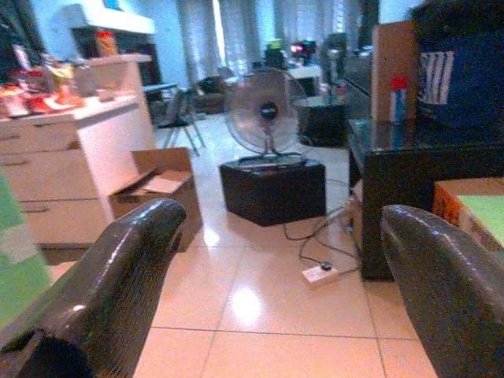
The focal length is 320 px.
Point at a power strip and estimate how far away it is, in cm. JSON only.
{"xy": [317, 277], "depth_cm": 117.3}
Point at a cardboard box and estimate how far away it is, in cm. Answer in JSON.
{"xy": [123, 197], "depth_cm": 135.7}
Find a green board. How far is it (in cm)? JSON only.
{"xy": [25, 279], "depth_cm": 40.6}
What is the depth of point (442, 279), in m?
0.070
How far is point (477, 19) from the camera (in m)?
0.948
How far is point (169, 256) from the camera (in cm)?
9.3
